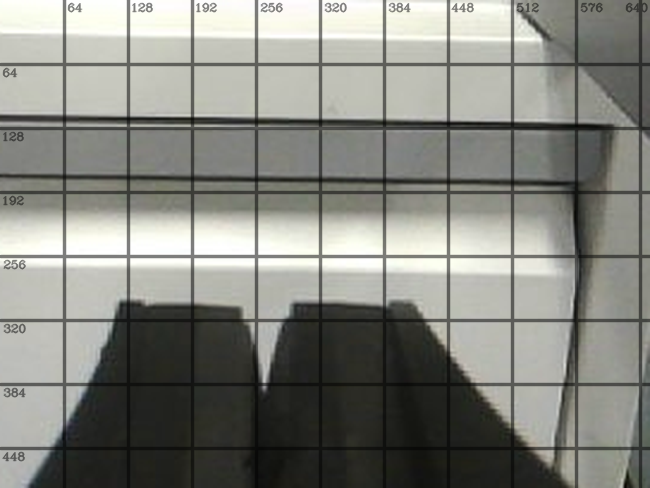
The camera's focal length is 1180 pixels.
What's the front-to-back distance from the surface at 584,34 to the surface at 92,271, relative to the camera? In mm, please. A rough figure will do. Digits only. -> 48
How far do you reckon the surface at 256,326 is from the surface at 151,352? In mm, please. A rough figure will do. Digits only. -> 221
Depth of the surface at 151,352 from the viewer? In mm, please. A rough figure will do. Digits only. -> 103
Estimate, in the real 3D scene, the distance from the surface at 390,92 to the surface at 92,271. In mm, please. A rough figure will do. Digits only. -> 94
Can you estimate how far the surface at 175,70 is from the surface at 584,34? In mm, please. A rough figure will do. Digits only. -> 99
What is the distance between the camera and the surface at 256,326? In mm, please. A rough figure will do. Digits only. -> 324
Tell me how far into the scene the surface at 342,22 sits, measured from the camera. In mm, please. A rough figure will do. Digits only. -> 297
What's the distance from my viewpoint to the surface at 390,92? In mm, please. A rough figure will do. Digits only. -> 300
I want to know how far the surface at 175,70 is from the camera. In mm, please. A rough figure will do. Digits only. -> 292
